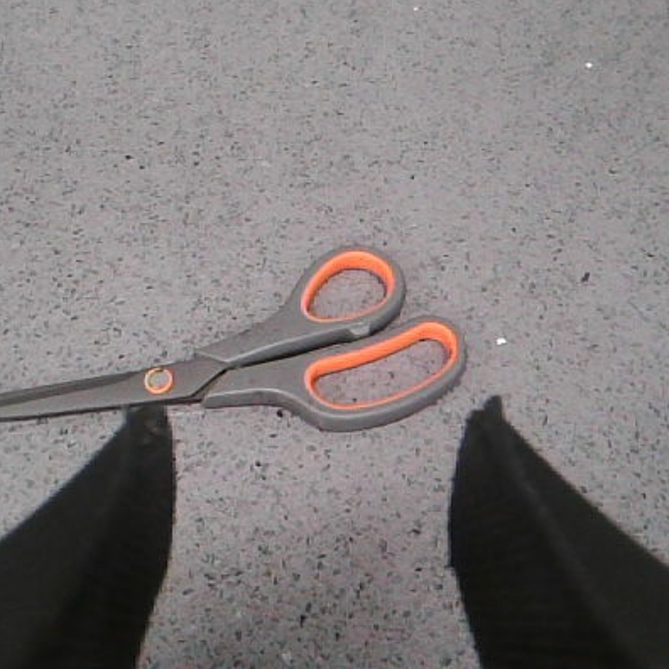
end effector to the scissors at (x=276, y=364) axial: 18.5 cm
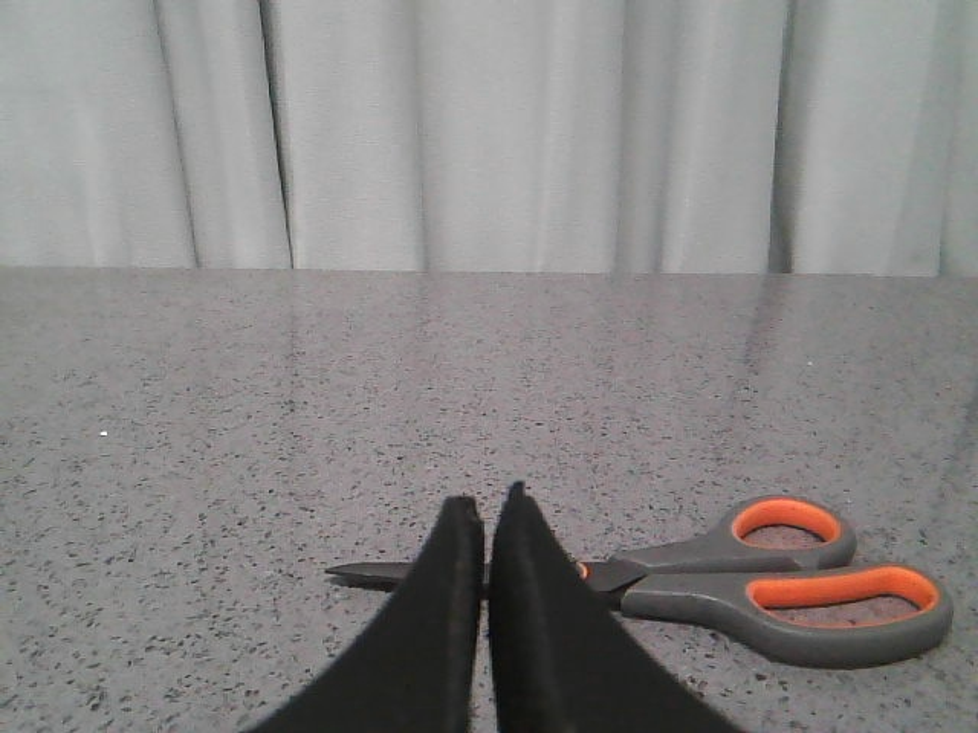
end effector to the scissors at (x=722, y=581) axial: 10.5 cm
